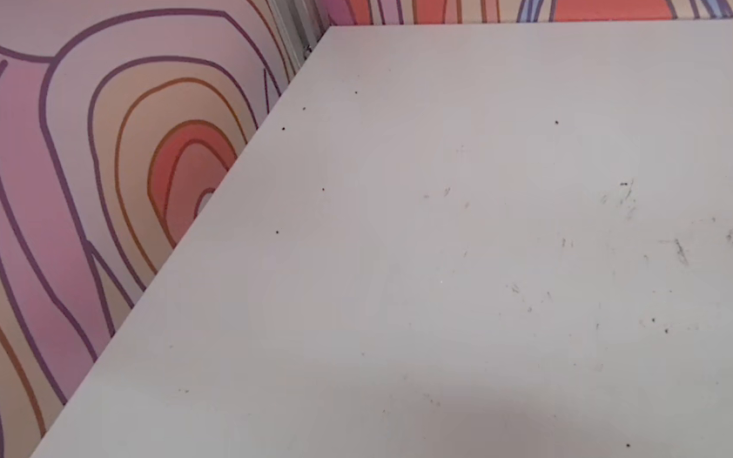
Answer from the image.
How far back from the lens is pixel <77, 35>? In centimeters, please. 38.1 cm
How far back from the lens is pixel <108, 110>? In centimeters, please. 40.6 cm
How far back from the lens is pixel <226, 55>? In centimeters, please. 50.3 cm
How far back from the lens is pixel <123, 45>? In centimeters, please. 41.3 cm
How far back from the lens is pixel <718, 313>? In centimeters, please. 26.4 cm
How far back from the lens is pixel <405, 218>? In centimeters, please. 36.3 cm
